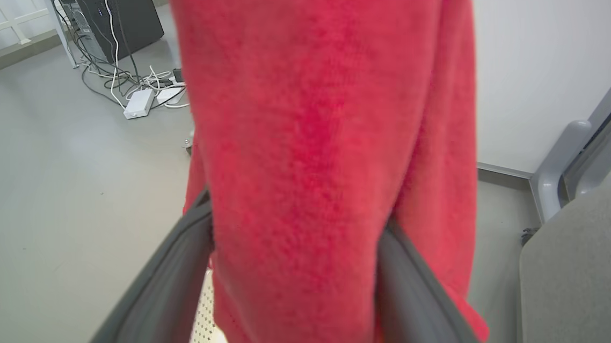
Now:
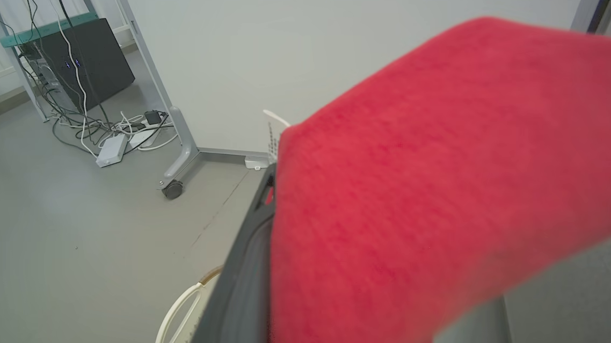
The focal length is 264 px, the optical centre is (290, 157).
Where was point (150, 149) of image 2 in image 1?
[176, 107]
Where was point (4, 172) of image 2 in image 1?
[33, 113]
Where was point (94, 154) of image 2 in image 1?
[122, 105]
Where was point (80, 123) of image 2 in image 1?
[109, 73]
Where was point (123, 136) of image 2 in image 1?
[150, 91]
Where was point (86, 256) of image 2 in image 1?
[109, 204]
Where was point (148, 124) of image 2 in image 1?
[176, 82]
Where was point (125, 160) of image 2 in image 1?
[152, 115]
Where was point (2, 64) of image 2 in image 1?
[36, 5]
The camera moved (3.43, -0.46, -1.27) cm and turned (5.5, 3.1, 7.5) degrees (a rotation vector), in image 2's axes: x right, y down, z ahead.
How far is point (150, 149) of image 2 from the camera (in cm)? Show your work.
Match in image 1: (176, 107)
Lens distortion: small
With the camera's turn undone = (176, 107) rotated by (-5.5, -3.1, -7.5) degrees = (156, 148)
Disparity in x = 156 − 150 = 6 px, too small to triangulate
Depth by eye ≈ 116.3 cm
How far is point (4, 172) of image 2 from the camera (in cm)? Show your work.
Match in image 1: (33, 113)
Lens distortion: too large to triangulate
Depth by eye ≈ 119.9 cm
